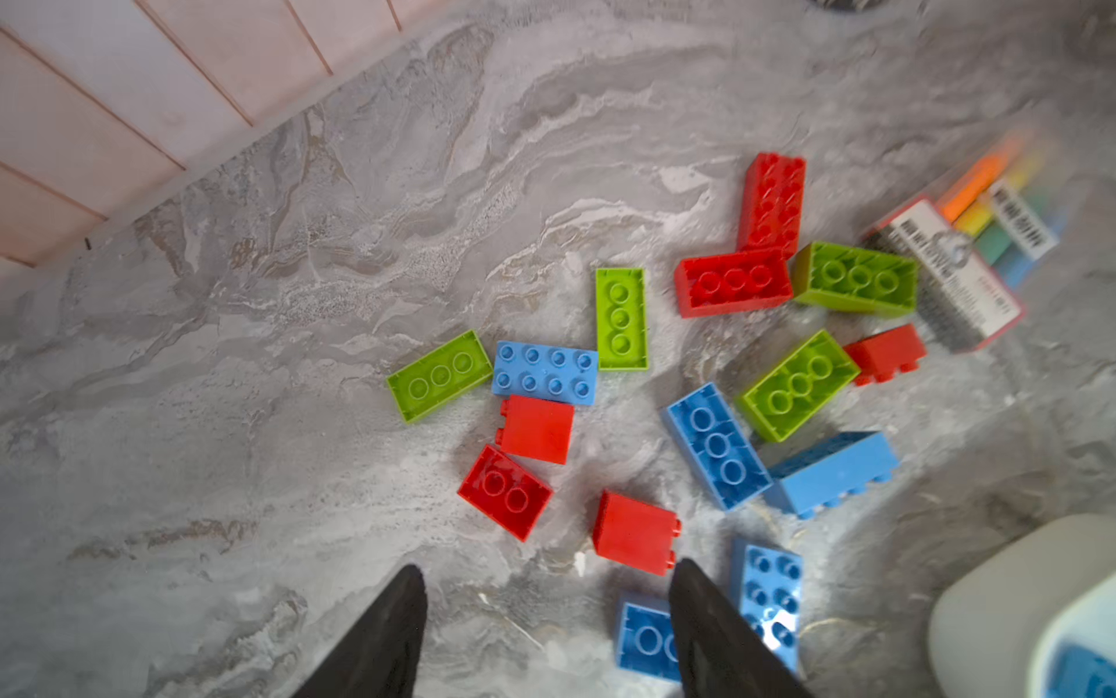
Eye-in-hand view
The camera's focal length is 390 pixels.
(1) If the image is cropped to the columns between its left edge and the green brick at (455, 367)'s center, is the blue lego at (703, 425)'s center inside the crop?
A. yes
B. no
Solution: B
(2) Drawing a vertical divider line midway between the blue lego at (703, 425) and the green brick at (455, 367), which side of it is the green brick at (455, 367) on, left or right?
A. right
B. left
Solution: B
